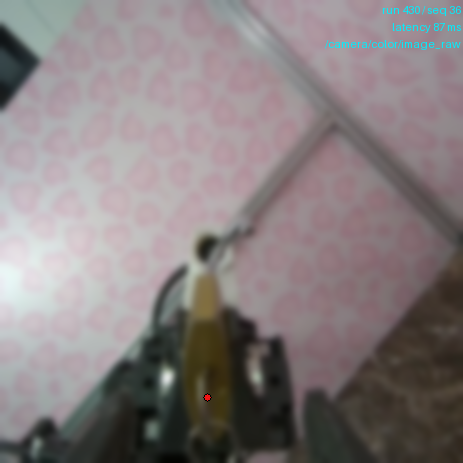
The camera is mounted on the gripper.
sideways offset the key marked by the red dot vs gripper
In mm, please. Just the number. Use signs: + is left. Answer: +2
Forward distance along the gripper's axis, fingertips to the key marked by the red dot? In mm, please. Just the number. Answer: 15
